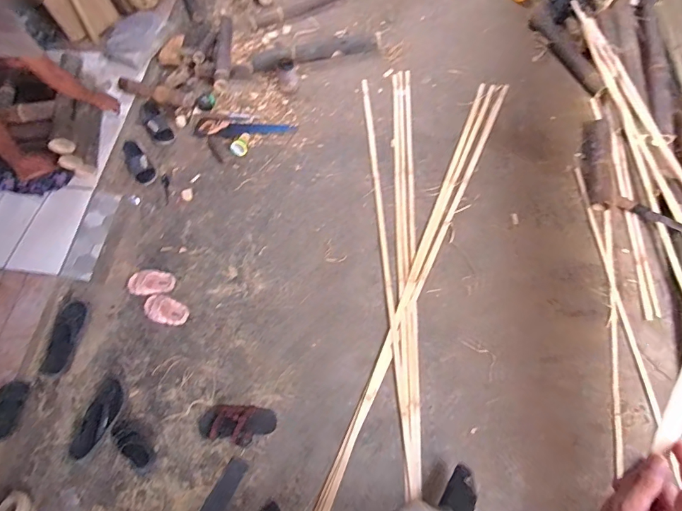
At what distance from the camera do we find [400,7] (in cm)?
227.1

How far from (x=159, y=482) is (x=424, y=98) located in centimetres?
199.4

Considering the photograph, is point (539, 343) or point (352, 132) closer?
point (539, 343)

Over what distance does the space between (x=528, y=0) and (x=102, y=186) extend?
241.0 centimetres

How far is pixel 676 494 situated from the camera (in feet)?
1.25

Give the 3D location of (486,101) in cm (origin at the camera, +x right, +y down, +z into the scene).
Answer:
(71.4, -75.7, 197.5)

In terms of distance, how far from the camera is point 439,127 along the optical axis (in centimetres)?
193.1

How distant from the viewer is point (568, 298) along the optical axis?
1.55m

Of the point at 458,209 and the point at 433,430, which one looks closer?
the point at 433,430

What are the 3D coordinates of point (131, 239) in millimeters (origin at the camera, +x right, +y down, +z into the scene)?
(-906, -70, 1744)

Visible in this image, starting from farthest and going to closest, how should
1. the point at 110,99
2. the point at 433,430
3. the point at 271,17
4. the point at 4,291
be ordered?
the point at 271,17 > the point at 110,99 > the point at 4,291 > the point at 433,430

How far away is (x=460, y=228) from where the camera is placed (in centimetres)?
169.8

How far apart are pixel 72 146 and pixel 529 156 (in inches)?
77.49

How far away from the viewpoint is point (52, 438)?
4.755 feet

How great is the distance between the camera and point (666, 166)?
1.71 m

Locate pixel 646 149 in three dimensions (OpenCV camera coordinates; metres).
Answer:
(1.338, -0.463, 1.762)

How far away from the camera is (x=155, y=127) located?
6.451ft

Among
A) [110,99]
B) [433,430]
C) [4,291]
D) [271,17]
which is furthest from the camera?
[271,17]

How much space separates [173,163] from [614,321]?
1.99 metres

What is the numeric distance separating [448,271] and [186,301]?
3.480ft

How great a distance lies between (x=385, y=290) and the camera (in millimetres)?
1604

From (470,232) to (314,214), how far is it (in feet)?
2.20

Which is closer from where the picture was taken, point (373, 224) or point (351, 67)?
point (373, 224)
